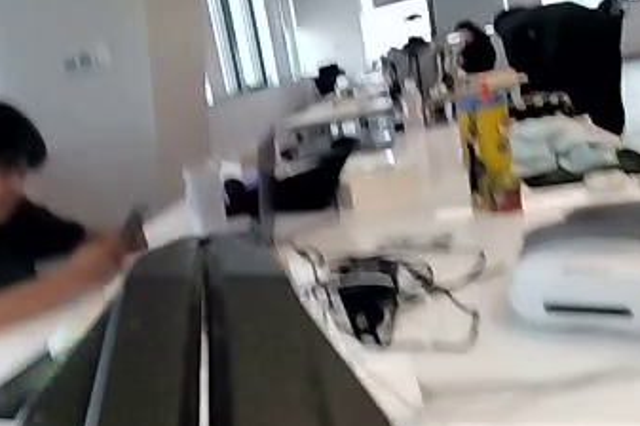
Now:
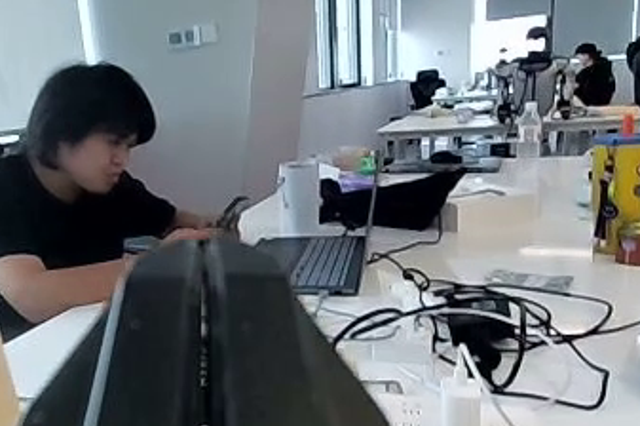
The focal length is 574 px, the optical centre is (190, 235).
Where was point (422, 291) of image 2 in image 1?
[316, 266]
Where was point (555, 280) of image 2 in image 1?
[437, 238]
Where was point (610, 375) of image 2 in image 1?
[480, 316]
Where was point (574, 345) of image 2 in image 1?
[450, 293]
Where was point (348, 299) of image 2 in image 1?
hidden
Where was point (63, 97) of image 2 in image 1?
out of view
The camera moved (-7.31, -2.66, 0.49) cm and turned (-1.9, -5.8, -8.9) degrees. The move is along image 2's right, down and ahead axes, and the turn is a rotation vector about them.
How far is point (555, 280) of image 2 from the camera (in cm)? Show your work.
Match in image 1: (437, 238)
Lens distortion: small
With the camera's turn undone = (437, 238) rotated by (1.9, 5.8, 8.9) degrees = (507, 263)
Parallax in x = 507 - 555 = -48 px
Pixels from centre = 507 - 190 = 317 px
Depth = (focal length * move right - pixels from centre * move ahead) / parallax = (574 * (-7.31) - 317 * 0.49) / (-48) = (-4195.94 - 155.33) / (-48) = -4351.27 / (-48) = 90.7 cm
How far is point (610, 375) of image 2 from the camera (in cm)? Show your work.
Match in image 1: (480, 316)
Lens distortion: small
With the camera's turn undone = (480, 316) rotated by (1.9, 5.8, 8.9) degrees = (539, 352)
Parallax in x = 539 - 610 = -71 px
Pixels from centre = 539 - 190 = 349 px
Depth = (focal length * move right - pixels from centre * move ahead) / parallax = (574 * (-7.31) - 349 * 0.49) / (-71) = (-4195.94 - 171.01) / (-71) = -4366.95 / (-71) = 61.5 cm
